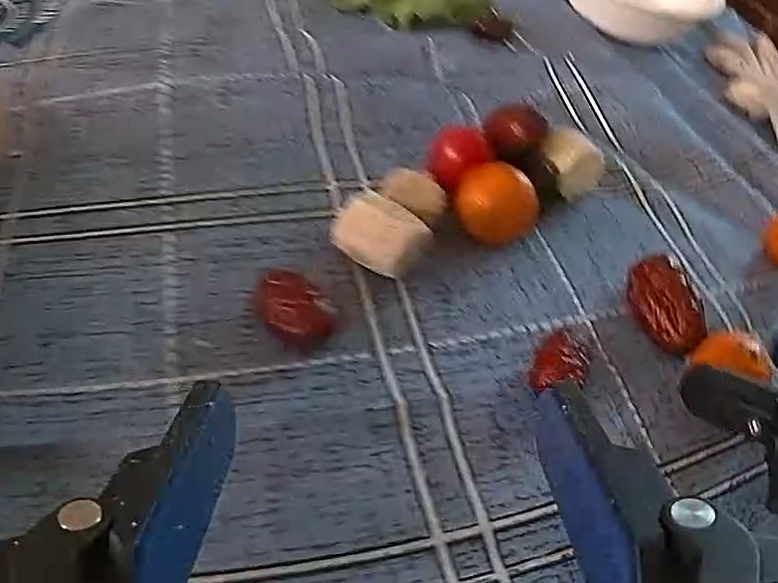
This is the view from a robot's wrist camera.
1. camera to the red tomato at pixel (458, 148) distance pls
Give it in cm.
About 26.0 cm.
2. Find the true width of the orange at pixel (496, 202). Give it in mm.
My estimate is 33 mm.
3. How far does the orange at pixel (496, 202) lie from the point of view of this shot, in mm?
Depth: 242 mm.
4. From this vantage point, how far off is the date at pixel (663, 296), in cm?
Maybe 22.4 cm.
